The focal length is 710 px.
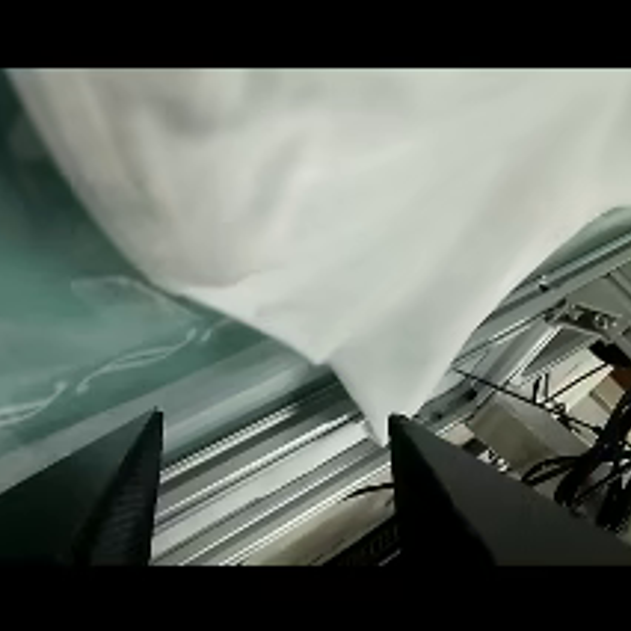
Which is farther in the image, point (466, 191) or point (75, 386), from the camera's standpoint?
point (466, 191)

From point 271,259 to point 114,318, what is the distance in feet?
0.144

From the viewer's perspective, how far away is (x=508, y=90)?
7.75 inches

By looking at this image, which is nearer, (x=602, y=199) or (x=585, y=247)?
(x=602, y=199)

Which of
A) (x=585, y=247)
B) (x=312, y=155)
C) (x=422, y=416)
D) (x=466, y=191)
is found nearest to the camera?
(x=312, y=155)

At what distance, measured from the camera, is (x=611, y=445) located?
406 millimetres

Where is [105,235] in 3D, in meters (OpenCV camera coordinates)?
(-0.042, -0.016, 0.140)

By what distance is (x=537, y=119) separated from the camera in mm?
224

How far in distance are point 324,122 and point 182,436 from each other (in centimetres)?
13.0

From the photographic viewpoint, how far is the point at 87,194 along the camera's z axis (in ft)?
0.419

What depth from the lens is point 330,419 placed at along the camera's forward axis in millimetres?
287

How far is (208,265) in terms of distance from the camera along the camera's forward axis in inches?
6.61

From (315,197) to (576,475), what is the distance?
0.318m

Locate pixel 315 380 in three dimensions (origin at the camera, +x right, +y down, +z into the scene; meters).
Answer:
(0.000, 0.026, 0.280)

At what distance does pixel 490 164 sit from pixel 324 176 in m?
0.078

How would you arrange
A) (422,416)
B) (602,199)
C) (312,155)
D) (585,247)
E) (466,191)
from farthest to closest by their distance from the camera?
(422,416)
(585,247)
(602,199)
(466,191)
(312,155)

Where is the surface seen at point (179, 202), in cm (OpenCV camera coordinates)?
(-2.8, -2.3, 14.5)

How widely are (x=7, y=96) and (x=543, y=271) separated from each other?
0.309m

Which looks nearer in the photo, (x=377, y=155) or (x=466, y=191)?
(x=377, y=155)

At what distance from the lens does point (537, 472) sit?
0.456 meters

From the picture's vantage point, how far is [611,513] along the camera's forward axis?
1.395 ft

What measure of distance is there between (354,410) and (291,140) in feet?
0.530

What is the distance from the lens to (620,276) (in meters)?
0.383
